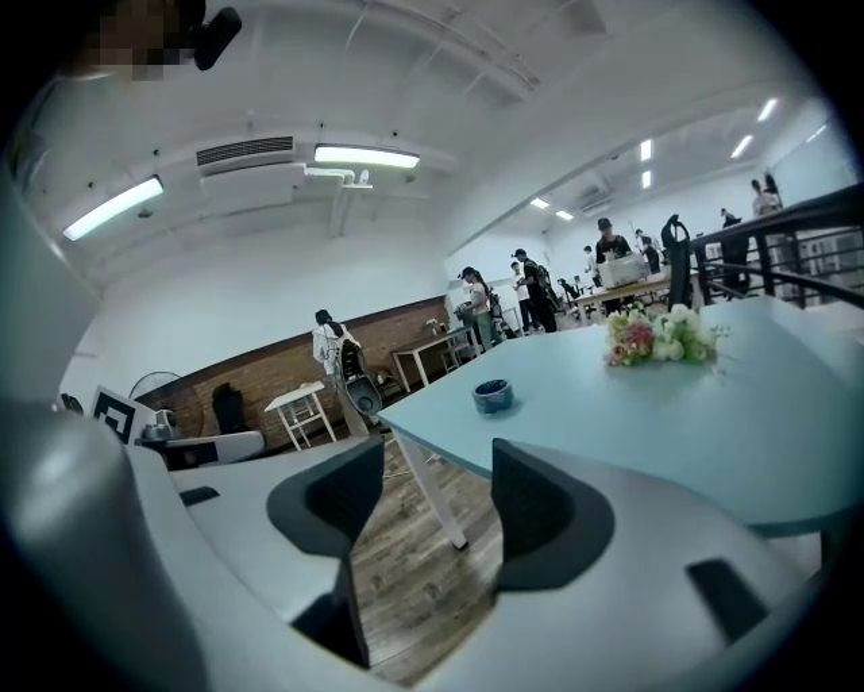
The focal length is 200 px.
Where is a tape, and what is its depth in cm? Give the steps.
Pixel: (493, 396)
Opposite edges: (474, 402), (513, 391)
Size in pixels = sqrt((513 - 474)**2 + (402 - 391)**2) = 41 px
Real size ~ 8.6 cm
Depth = focal length * real size / size in pixels = 200 * 8.6 / 41 = 42.0 cm
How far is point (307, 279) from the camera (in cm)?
262.4
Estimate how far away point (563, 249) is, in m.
5.245
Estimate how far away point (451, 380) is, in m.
0.758
